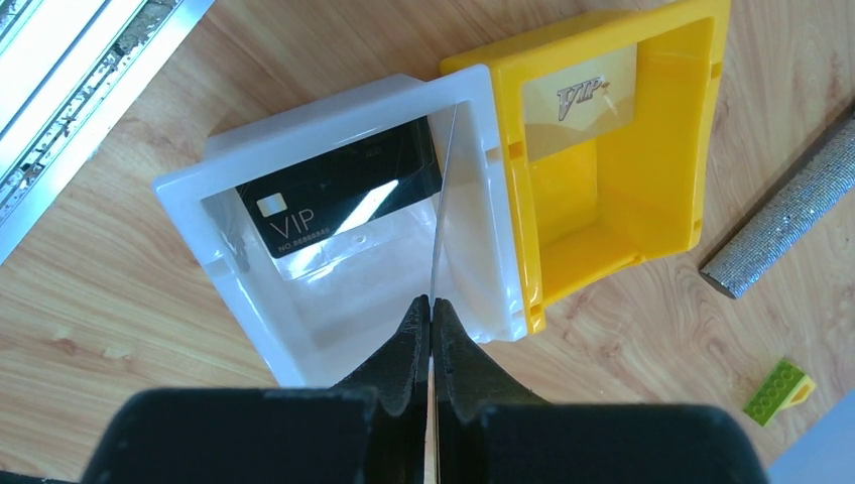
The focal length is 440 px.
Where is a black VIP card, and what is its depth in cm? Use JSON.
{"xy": [337, 198], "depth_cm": 20.4}
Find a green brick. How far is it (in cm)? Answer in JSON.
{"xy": [776, 388], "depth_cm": 60.2}
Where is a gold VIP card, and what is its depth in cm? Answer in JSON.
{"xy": [579, 97], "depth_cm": 22.5}
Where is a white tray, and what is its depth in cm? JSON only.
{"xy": [227, 272], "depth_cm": 15.4}
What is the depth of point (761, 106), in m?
0.345
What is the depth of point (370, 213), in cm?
21.4
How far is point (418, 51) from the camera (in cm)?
22.2
